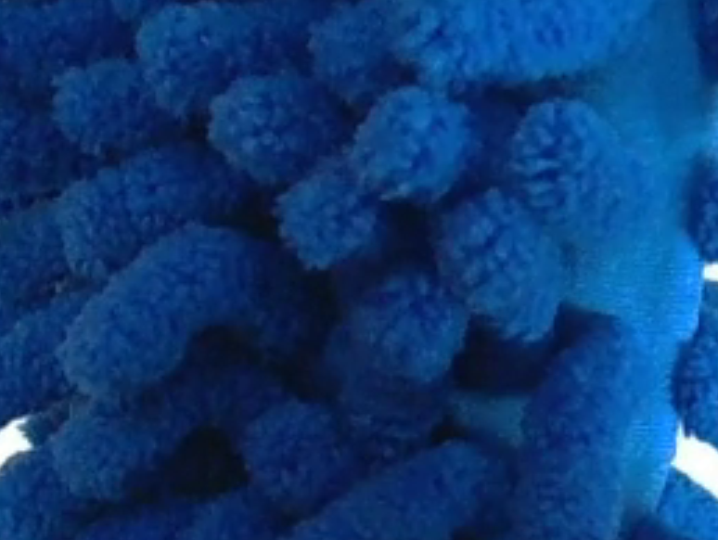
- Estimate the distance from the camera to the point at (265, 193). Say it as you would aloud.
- nine centimetres
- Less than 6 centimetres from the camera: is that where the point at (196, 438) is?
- no
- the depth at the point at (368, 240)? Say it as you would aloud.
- eight centimetres
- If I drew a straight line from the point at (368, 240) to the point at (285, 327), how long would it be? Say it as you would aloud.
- one centimetre
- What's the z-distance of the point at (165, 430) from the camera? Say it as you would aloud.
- nine centimetres
